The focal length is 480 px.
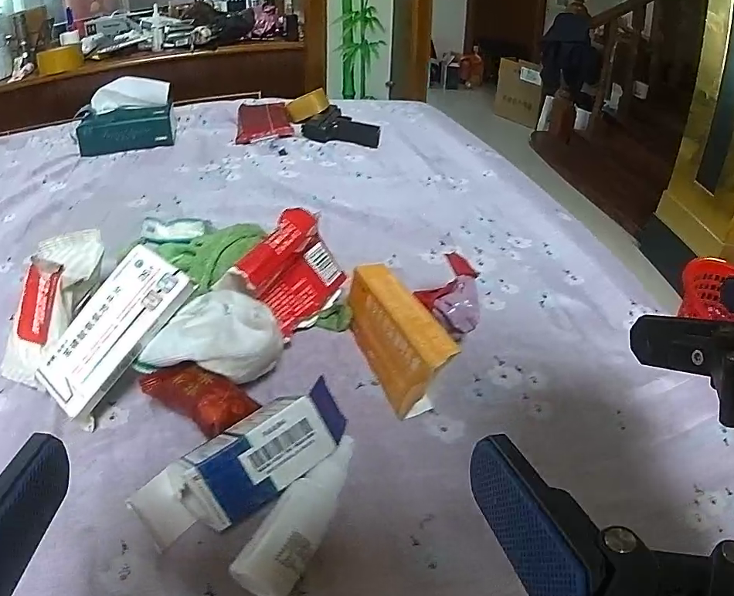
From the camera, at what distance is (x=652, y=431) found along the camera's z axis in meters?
0.291

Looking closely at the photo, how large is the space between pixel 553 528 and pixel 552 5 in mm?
5637

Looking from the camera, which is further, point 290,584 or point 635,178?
point 635,178

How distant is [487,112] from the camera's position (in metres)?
3.683

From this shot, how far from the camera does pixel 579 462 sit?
0.893ft

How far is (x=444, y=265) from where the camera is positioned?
0.432 meters

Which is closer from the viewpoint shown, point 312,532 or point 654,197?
point 312,532

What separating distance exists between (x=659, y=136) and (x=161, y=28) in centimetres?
291.0

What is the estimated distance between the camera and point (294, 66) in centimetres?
97.5

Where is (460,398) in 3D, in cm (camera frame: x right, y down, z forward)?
(6.4, 6.6, 31.0)

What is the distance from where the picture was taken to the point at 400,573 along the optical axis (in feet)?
0.689

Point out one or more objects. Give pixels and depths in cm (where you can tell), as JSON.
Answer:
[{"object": "white spray bottle", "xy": [292, 532], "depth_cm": 19.8}, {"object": "orange carton", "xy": [396, 336], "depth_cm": 29.8}, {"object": "long white carton", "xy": [115, 339], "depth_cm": 24.9}, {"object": "crumpled white wad", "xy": [222, 336], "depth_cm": 26.0}, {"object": "blue-and-white barcoded box", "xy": [266, 462], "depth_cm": 21.8}, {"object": "torn red carton", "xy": [292, 269]}]

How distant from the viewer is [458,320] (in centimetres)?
32.2

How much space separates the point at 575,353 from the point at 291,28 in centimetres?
93.3

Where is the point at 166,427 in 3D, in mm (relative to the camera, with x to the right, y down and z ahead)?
(-121, 81, 265)

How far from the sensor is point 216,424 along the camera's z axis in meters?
0.247

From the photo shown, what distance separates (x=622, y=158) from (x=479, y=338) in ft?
9.357

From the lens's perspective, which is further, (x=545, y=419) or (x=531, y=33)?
(x=531, y=33)
